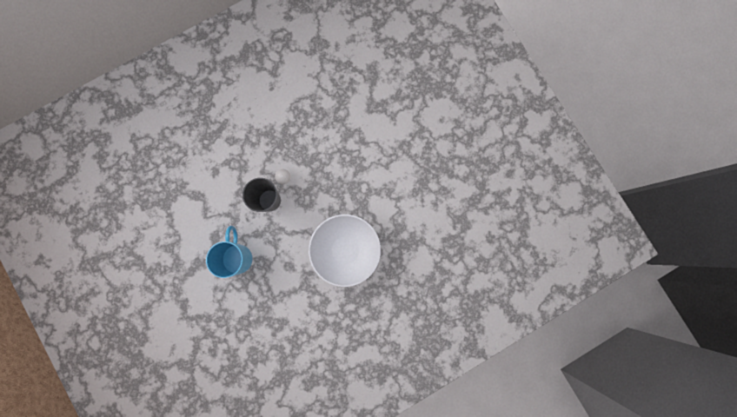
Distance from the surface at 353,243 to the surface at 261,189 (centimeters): 27.1 centimetres
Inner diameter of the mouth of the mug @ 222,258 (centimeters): 8.0 centimetres
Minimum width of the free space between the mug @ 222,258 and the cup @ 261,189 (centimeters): 6.7 centimetres
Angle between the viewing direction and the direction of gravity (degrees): 6 degrees
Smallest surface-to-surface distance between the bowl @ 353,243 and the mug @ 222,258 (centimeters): 14.9 centimetres
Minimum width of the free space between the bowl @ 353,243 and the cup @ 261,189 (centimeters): 11.3 centimetres
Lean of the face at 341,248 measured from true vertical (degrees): 90 degrees
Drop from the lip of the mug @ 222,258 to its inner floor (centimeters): 10.5 centimetres
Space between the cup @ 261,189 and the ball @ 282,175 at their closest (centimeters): 1.9 centimetres
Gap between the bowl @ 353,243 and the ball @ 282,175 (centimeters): 14.7 centimetres
